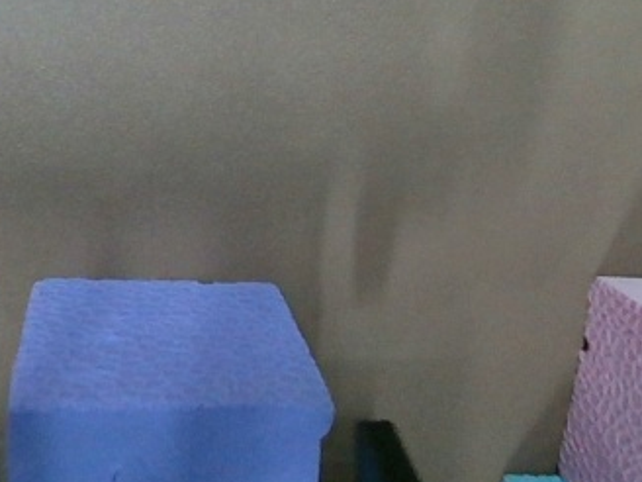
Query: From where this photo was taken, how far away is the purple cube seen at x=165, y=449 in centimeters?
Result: 12.9 cm
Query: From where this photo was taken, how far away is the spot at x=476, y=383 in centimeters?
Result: 21.8 cm
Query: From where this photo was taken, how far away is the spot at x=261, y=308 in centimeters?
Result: 17.0 cm
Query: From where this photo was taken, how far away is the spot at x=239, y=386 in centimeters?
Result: 13.6 cm
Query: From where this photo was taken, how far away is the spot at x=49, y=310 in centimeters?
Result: 15.6 cm
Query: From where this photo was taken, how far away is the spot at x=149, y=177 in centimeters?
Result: 17.5 cm
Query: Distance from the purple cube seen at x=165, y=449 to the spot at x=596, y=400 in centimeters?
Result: 13.0 cm
